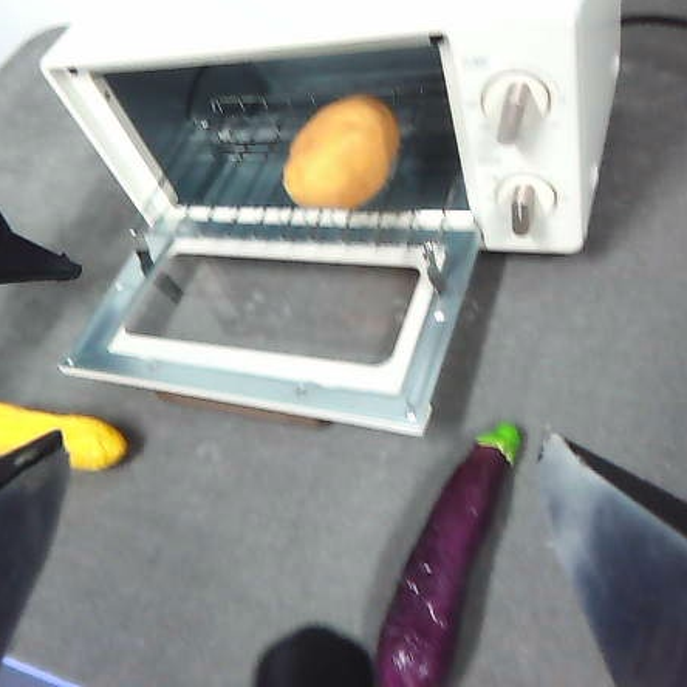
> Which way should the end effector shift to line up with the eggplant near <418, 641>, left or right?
Right.
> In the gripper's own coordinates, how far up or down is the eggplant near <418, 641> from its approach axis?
Down 20.1 cm.
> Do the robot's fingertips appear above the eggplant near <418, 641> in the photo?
Yes.
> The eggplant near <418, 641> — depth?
34.2 cm.
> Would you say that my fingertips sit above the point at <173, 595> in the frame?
Yes.
